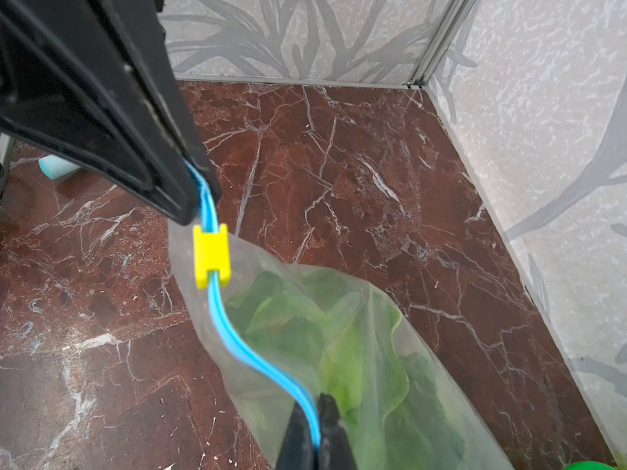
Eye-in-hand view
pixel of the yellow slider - column 211, row 255
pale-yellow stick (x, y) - No pale-yellow stick visible.
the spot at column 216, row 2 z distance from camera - 19.9 in.
